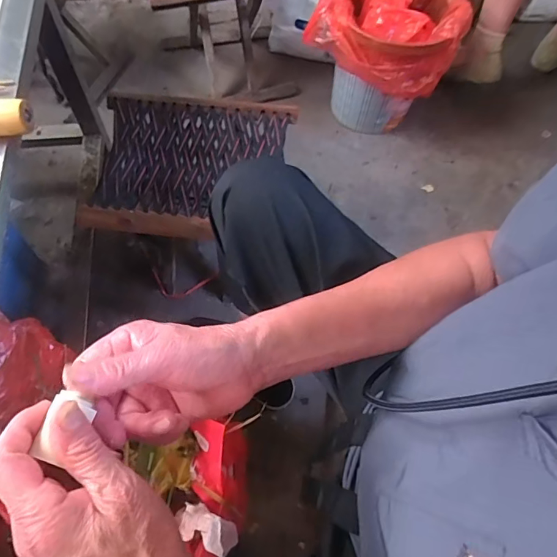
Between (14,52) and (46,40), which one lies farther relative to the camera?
(46,40)

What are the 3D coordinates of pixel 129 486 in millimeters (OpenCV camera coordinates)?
(-81, 113, 230)

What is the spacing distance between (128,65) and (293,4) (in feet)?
1.491

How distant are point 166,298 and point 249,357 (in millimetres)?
684

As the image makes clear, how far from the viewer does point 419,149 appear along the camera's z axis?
111.7cm

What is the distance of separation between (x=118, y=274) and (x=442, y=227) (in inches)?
29.51

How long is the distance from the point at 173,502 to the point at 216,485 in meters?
0.055

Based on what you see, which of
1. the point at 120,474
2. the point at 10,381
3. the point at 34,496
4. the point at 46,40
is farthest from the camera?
the point at 46,40

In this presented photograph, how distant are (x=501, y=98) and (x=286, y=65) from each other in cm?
55.9

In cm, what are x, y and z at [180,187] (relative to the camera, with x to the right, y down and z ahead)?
(-16.0, -14.6, 69.2)

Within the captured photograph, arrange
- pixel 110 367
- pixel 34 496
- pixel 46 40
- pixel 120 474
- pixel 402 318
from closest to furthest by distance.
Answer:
1. pixel 34 496
2. pixel 120 474
3. pixel 110 367
4. pixel 402 318
5. pixel 46 40

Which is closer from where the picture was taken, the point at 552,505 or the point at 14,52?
the point at 552,505

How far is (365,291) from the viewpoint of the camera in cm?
34.7

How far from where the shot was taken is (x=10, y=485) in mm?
209

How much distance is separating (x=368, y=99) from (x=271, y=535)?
3.062ft

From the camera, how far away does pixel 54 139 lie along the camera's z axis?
2.746ft

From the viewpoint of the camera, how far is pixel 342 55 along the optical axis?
923 mm

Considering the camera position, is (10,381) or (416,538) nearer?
(416,538)

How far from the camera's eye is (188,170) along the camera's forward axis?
706 mm

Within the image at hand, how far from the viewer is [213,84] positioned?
1.107 meters

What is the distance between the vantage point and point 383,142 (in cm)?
110.4

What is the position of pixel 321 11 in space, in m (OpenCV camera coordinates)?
(0.085, -0.544, 0.906)

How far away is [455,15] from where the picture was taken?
92.6cm
